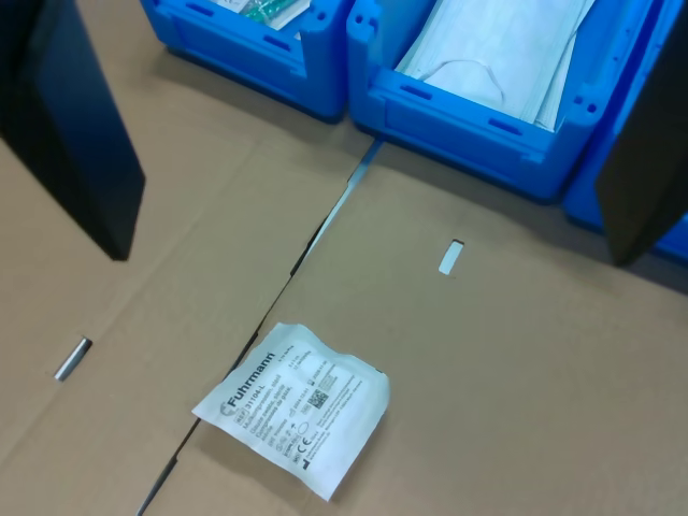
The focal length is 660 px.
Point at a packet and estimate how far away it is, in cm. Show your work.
Location: (304, 403)
Edge pixels: (261, 455), (330, 349)
Span in pixels = √((330 − 261)² + (455 − 349)²) = 126 px
Physical span ≈ 6.5 cm
Depth = focal length × physical span ÷ span in pixels = 660 × 6.5 ÷ 126 = 34.0 cm
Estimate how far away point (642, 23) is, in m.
0.38
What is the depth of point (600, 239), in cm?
43.9
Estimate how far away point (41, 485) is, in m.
0.34
